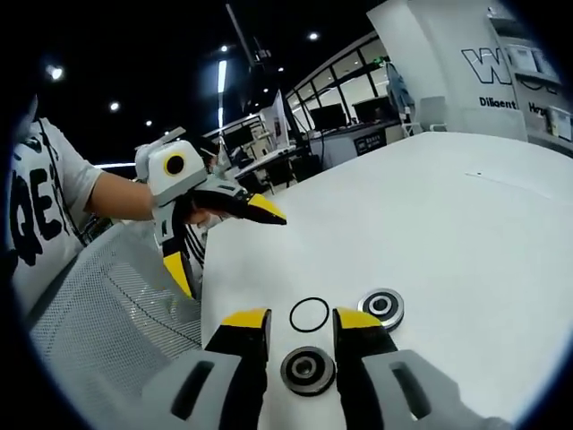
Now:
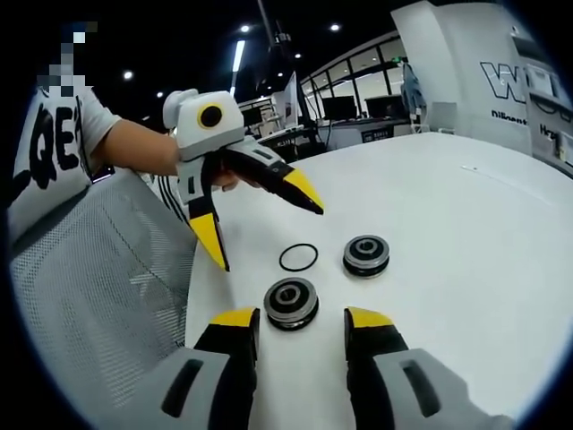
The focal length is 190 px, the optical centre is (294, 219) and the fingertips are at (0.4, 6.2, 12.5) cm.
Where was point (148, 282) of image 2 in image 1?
[163, 336]
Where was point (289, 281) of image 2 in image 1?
[304, 351]
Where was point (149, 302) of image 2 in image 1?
[167, 354]
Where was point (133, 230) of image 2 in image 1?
[137, 285]
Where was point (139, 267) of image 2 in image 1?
[150, 322]
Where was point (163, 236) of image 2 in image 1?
[168, 284]
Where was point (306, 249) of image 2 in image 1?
[316, 303]
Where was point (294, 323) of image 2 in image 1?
[312, 392]
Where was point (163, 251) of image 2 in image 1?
[171, 301]
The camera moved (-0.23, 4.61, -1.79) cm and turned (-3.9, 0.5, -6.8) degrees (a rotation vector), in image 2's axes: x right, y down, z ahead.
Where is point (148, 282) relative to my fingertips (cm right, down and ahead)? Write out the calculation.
Match in image 1: (163, 336)
Lens distortion: too large to triangulate
Estimated depth ≈ 16.5 cm
Right of the camera ≈ -17.2 cm
Down from the camera ≈ 7.4 cm
Offset = (right, down, depth) - fingertips = (-17.2, 7.4, 16.5) - (0.4, 6.2, 12.5) = (-17.6, 1.2, 4.0) cm
Between the fingers? no
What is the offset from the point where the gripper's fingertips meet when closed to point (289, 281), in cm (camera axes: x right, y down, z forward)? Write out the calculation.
Match in image 1: (304, 351)
Lens distortion: too large to triangulate
Estimated depth ≈ 15.1 cm
Right of the camera ≈ -0.4 cm
Down from the camera ≈ 5.1 cm
Offset = (right, down, depth) - fingertips = (-0.4, 5.1, 15.1) - (0.4, 6.2, 12.5) = (-0.8, -1.1, 2.6) cm
Between the fingers? no
